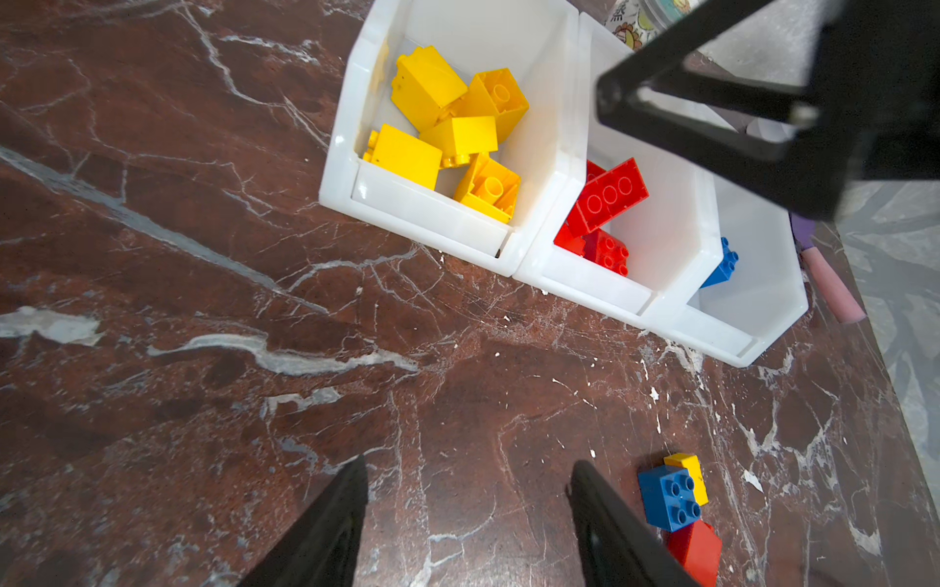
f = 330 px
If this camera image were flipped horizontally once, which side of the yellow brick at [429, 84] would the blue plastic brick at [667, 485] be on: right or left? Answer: left
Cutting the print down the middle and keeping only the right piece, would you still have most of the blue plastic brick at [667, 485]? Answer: yes
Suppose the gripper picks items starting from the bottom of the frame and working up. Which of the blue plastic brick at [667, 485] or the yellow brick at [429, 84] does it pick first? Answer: the blue plastic brick
